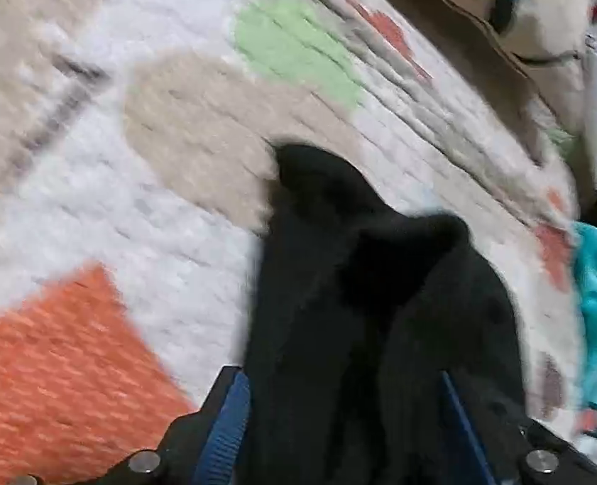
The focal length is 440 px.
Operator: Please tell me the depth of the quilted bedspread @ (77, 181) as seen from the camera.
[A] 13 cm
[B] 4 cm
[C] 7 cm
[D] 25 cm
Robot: A
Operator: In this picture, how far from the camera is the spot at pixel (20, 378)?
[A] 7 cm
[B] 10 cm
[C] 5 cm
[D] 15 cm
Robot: B
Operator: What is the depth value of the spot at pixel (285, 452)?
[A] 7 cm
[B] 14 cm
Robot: B
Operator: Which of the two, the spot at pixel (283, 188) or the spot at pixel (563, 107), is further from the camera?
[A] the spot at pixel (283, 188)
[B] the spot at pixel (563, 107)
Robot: B
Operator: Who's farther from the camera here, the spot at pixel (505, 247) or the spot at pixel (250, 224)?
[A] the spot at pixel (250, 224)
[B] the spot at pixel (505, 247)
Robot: B
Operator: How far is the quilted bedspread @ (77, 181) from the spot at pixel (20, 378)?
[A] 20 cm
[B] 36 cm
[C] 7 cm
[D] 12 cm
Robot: C
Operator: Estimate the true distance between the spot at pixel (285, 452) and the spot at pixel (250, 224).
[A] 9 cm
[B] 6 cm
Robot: A
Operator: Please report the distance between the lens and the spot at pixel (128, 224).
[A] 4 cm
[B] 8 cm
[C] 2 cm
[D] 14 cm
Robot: D
